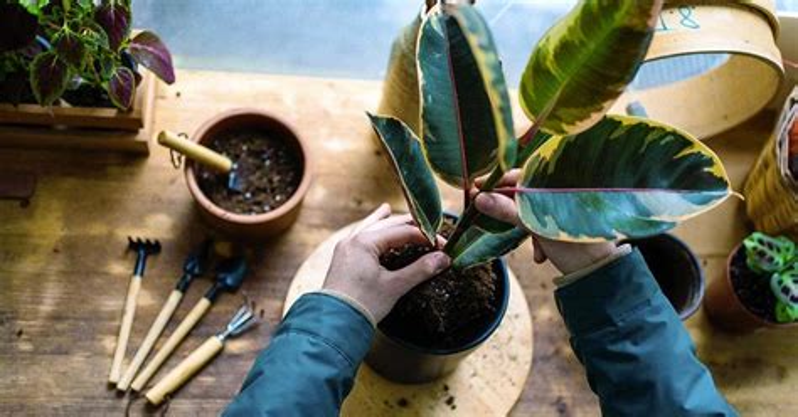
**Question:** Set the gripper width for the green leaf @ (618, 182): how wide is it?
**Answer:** 0.10m.

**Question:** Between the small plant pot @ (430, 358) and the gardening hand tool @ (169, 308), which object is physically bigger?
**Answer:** The gardening hand tool.

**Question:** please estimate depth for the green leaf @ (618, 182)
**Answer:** 1.10m.

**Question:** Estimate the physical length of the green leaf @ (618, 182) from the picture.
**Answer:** 0.17m.

